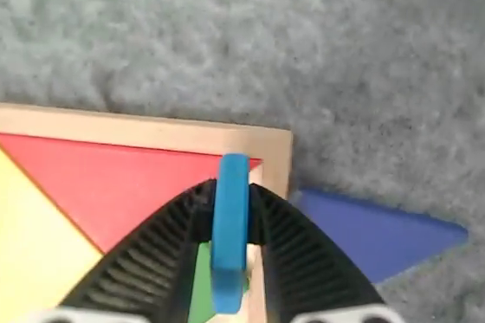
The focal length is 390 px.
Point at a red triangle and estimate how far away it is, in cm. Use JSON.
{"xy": [106, 187], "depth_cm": 14.6}
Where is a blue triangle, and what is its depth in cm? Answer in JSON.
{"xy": [385, 239], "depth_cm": 15.1}
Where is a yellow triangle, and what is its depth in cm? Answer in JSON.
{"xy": [39, 255], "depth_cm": 15.1}
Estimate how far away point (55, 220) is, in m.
0.148
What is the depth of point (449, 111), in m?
0.144
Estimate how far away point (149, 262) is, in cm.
9.1
